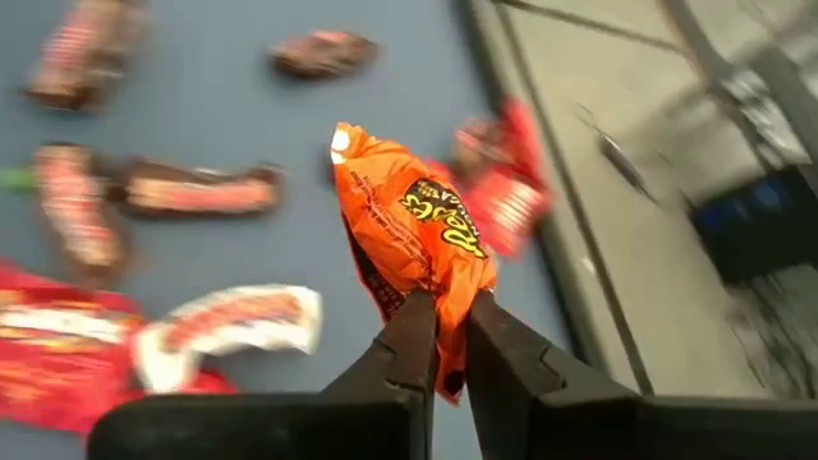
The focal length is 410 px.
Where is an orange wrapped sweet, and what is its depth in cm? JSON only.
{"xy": [405, 224], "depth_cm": 10.7}
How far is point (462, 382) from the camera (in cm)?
9.6
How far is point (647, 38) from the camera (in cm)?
268.8
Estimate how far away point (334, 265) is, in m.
0.298
